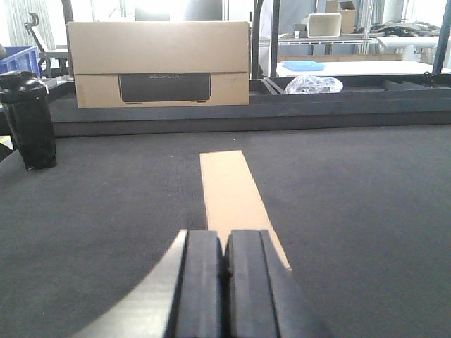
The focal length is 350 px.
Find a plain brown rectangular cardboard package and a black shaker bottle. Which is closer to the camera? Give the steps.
Plain brown rectangular cardboard package: at (108, 49), depth ≈ 90.3 cm
Black shaker bottle: at (22, 91), depth ≈ 67.8 cm
Depths: 67.8 < 90.3
Closer: black shaker bottle
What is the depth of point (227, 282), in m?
0.09
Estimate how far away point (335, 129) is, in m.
1.00
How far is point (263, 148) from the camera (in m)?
0.88
